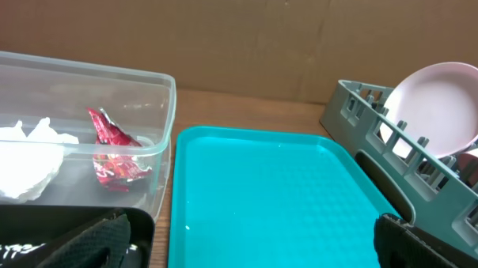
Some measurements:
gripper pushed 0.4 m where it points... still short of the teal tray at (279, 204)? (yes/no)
no

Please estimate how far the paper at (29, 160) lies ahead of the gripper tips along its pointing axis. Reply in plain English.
Looks like 0.107 m.

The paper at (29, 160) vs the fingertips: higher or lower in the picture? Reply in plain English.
In the picture, the paper at (29, 160) appears higher than the fingertips.

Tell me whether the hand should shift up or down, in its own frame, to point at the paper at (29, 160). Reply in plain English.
In the gripper's own frame, pointing straight at the paper at (29, 160) requires the gripper to move down.

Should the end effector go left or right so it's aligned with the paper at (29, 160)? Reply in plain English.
Left, that's it.

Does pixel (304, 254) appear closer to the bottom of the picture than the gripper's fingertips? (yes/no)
Yes.

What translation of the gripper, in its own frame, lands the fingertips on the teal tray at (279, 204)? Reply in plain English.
The gripper should go 0.035 m to the right, 0.164 m down and 0.194 m forward.

